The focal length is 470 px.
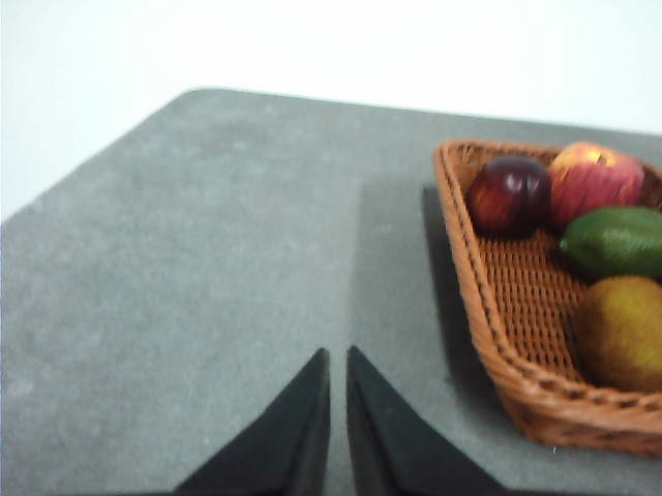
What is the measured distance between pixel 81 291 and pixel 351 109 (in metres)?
0.486

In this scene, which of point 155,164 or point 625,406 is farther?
point 155,164

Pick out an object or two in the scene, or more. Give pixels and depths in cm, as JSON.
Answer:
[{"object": "yellowish fruit", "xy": [623, 331], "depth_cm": 24.3}, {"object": "wicker basket", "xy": [497, 342], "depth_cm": 21.0}]

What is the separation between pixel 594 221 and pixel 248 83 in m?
0.536

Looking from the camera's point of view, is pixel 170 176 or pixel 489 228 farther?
pixel 170 176

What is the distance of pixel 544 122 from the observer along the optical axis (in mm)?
703

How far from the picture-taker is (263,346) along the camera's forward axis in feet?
0.915

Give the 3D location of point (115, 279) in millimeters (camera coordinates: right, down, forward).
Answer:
(-151, 21, 320)

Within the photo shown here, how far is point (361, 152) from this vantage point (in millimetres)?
551

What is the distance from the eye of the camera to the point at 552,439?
23.2 centimetres

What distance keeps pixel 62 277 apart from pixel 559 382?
0.304 meters

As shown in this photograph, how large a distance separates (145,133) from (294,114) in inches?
7.83

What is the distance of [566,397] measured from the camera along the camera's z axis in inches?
7.59

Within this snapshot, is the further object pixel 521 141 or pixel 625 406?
pixel 521 141

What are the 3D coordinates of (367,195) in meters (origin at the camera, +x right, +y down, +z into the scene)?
(0.028, -0.051, 0.455)

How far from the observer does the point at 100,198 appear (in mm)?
410

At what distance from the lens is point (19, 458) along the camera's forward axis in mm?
209

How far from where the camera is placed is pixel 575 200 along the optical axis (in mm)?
363
